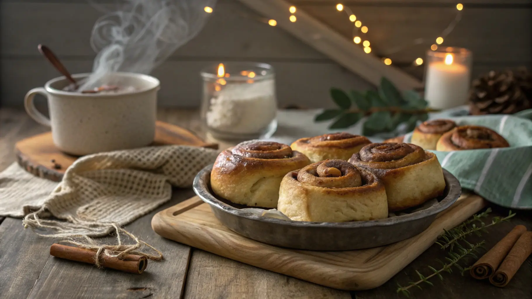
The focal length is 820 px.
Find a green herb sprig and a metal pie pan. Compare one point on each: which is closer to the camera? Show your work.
Green herb sprig: at (376, 109), depth ≈ 103.8 cm
Metal pie pan: at (323, 230), depth ≈ 64.5 cm
Depths: 64.5 < 103.8
Closer to the camera: metal pie pan
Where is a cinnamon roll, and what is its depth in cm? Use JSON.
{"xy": [332, 194], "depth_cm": 65.1}
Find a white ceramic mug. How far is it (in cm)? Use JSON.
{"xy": [98, 114], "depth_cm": 87.6}
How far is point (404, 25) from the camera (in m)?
1.249
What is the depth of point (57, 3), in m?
1.234
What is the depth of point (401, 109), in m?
1.034
